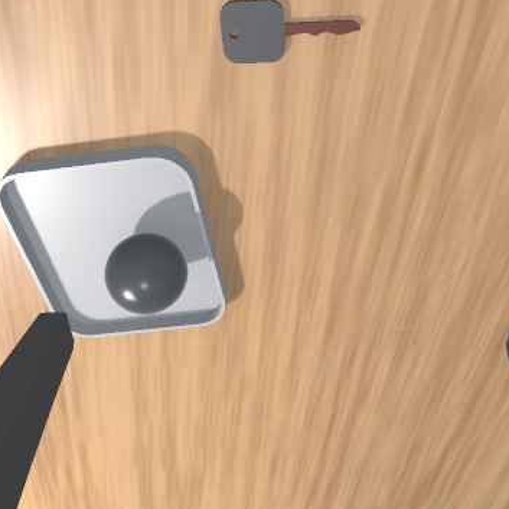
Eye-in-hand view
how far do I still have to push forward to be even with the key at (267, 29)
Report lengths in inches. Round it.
7 in

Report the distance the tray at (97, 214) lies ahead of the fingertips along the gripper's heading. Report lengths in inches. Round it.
7 in

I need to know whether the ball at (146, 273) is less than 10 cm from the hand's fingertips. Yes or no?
no

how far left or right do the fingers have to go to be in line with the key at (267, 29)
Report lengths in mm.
left: 10 mm

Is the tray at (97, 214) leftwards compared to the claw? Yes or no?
yes

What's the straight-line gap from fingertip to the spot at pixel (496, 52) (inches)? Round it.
8 in

